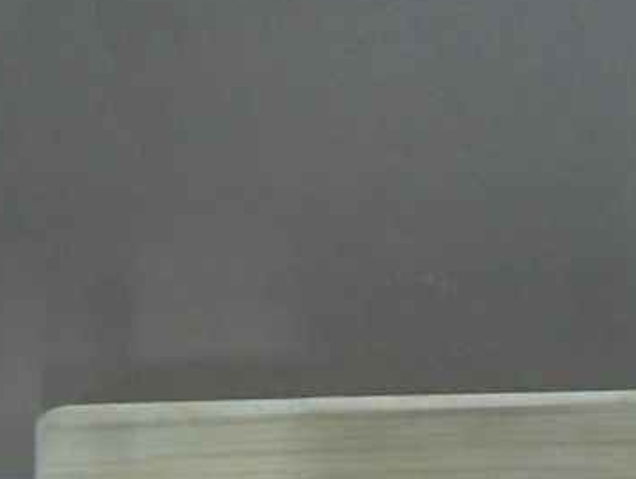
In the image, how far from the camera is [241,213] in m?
0.23

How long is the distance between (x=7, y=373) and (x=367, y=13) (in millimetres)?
143

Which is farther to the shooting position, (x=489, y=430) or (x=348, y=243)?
(x=348, y=243)

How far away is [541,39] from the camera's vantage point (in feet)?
0.76

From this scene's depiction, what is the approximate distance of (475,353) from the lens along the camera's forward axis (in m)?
0.22

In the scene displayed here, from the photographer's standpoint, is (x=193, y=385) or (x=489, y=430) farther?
(x=193, y=385)

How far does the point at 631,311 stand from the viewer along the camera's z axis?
0.732ft

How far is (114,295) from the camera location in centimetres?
23.0

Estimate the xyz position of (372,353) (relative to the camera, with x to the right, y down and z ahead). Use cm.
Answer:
(1.5, 3.1, 22.5)

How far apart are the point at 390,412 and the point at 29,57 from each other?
0.472 ft

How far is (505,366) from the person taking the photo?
0.732 feet

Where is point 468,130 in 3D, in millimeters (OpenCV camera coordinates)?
(43, -31, 230)

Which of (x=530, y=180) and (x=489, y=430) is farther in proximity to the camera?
(x=530, y=180)

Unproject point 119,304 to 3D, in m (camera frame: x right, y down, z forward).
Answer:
(-0.055, 0.018, 0.230)

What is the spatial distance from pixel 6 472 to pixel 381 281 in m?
0.11

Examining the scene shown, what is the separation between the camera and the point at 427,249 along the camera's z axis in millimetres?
227

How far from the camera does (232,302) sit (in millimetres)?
228

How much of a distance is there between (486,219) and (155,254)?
0.09m

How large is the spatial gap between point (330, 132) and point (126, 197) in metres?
0.06

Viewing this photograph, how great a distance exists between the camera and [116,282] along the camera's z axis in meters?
0.23

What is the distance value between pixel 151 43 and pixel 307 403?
11.2cm
